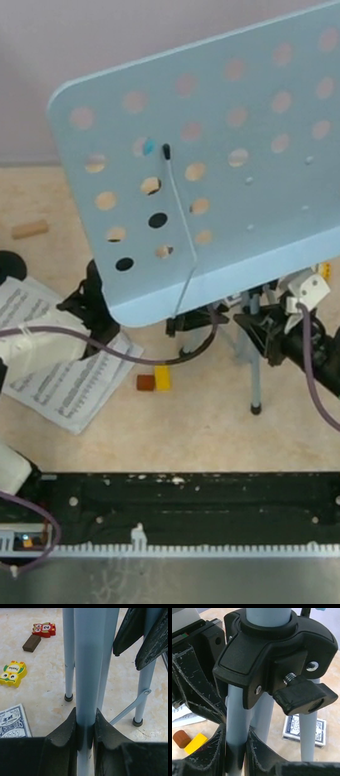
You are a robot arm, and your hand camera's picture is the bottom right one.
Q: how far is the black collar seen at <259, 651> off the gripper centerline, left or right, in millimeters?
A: Right: 13 millimeters.
